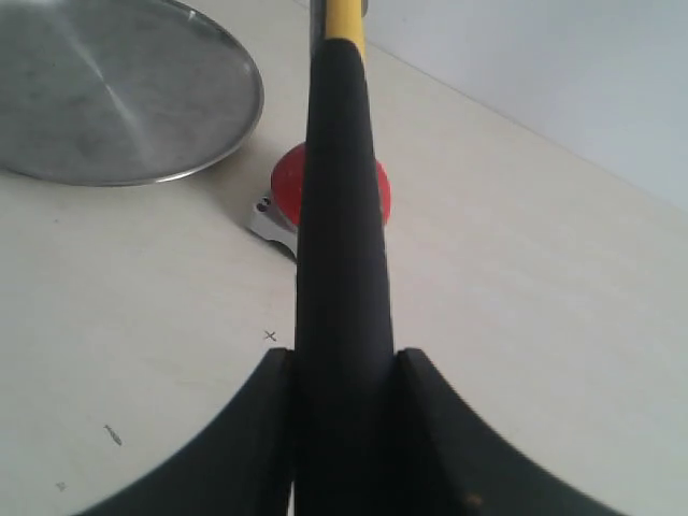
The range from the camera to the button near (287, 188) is 36.4 cm.
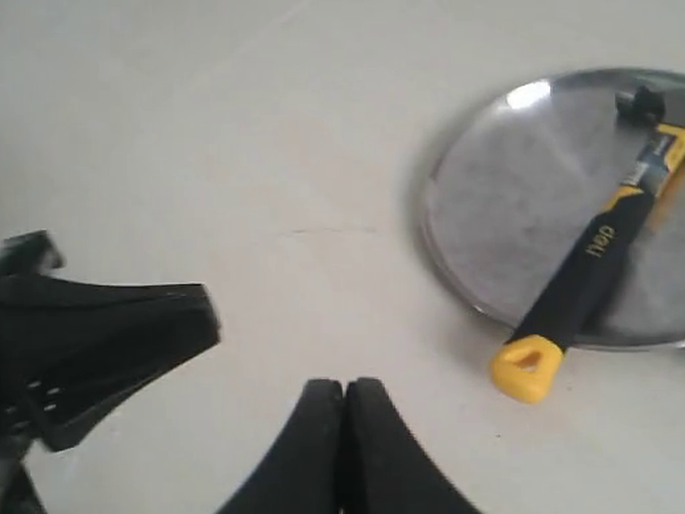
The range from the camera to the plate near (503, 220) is 47.3 cm.
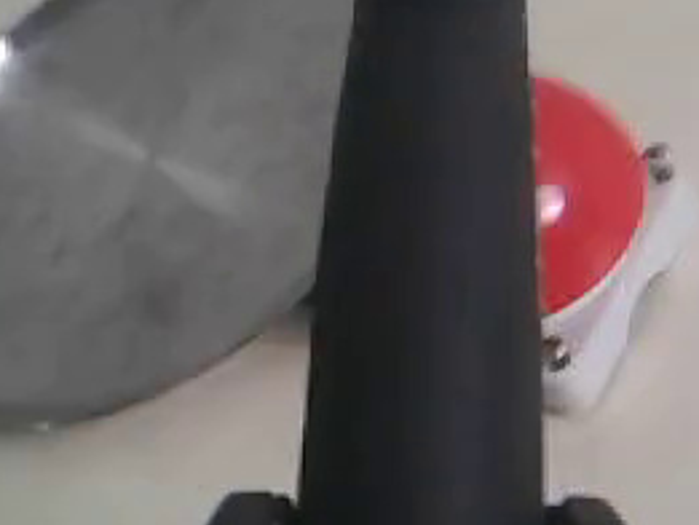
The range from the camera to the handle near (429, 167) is 12.2 cm.
